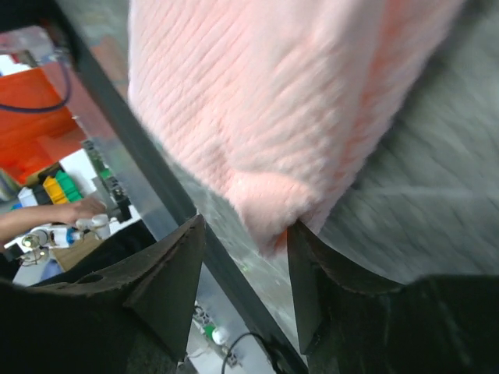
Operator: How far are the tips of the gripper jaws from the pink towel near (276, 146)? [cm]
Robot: About 5.4 centimetres
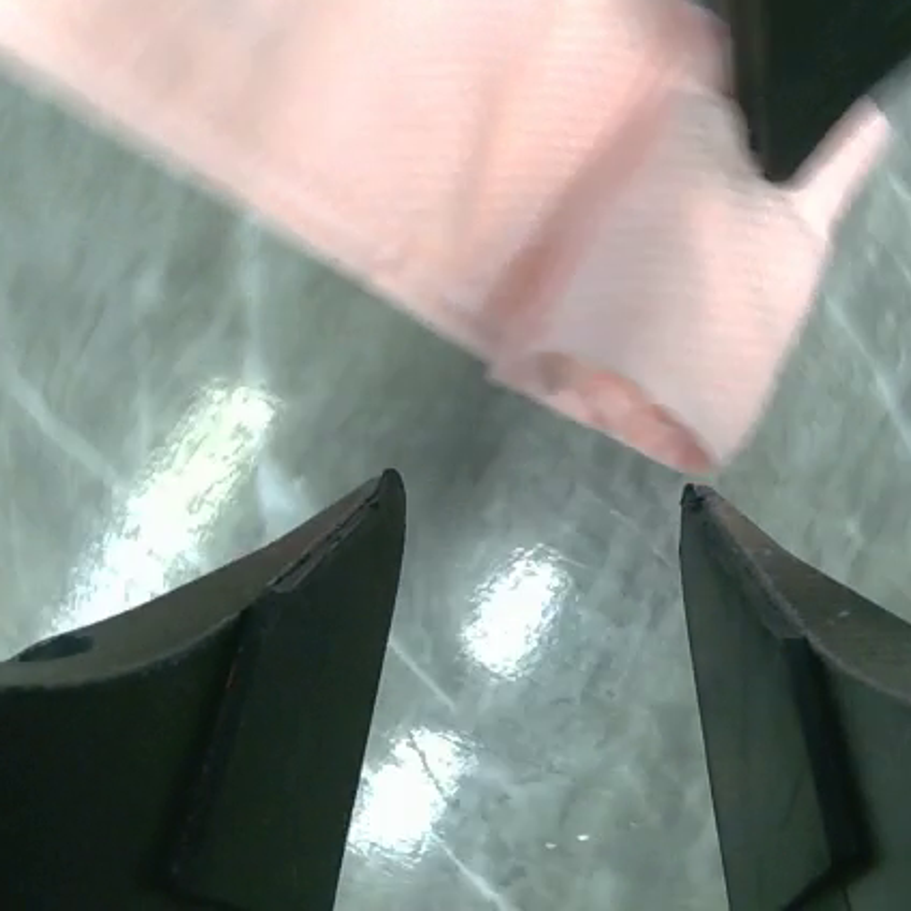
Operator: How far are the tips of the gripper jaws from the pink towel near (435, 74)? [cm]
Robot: About 15.0 centimetres
